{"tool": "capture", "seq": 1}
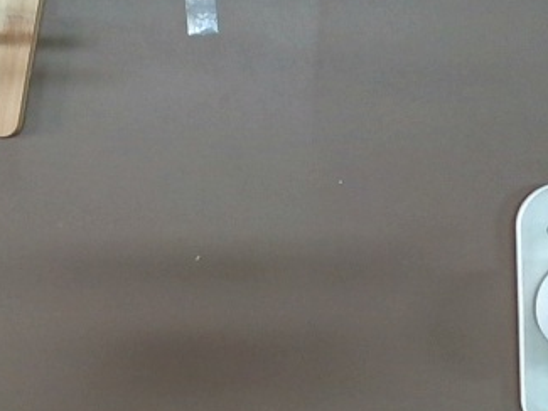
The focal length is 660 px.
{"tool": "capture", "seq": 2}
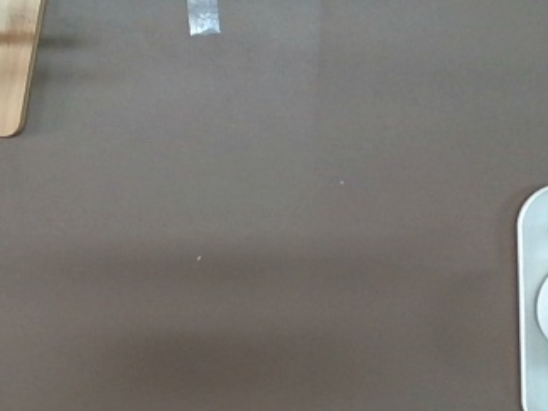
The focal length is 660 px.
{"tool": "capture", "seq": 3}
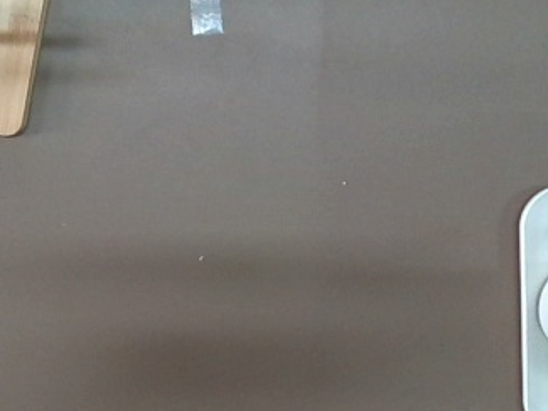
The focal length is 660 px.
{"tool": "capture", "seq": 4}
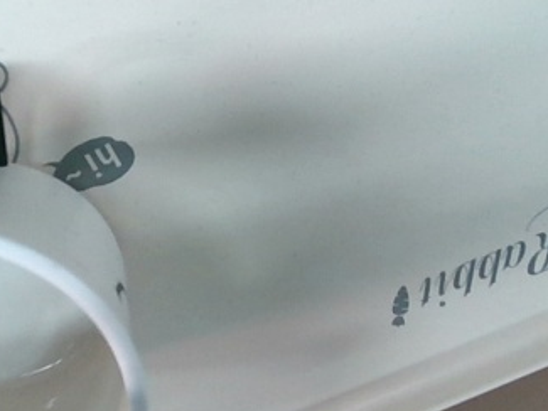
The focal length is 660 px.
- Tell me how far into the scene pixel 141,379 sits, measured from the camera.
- 0.153 m.
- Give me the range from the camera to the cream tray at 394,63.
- 0.237 m.
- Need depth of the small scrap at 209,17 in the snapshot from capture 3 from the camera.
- 0.515 m.
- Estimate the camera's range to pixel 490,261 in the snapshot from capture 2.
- 0.555 m.
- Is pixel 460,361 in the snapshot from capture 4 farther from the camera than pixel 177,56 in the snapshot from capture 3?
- No.
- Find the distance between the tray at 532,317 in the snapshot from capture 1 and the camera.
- 0.562 m.
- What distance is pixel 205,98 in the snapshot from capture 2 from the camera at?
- 0.522 m.
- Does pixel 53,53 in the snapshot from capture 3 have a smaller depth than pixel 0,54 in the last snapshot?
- No.
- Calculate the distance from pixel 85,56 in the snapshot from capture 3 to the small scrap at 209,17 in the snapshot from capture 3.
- 0.103 m.
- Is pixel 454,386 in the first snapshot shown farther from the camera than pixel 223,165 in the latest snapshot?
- Yes.
